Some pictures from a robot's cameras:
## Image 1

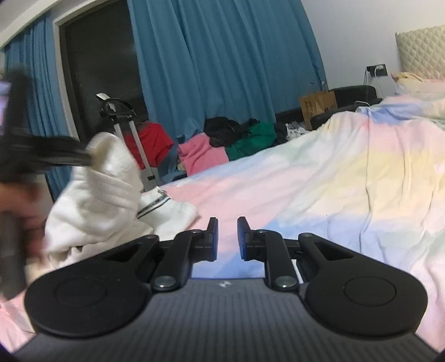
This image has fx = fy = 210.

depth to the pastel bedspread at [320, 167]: 0.46 meters.
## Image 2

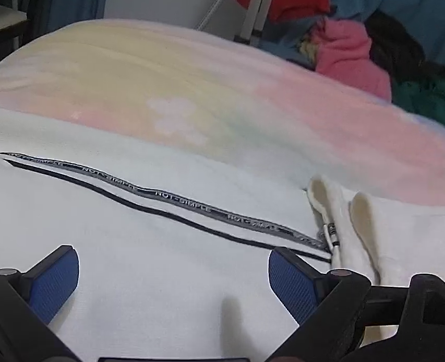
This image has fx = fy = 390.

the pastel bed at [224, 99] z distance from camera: 0.49 meters.
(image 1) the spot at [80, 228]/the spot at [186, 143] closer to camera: The spot at [80, 228].
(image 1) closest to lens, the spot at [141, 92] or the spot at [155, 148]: The spot at [155, 148].
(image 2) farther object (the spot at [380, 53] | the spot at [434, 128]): The spot at [380, 53].
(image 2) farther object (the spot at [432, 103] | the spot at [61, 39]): The spot at [432, 103].
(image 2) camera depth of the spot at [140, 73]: 0.47 meters.
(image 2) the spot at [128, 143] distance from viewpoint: 0.31 meters.
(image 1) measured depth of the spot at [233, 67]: 1.59 meters.
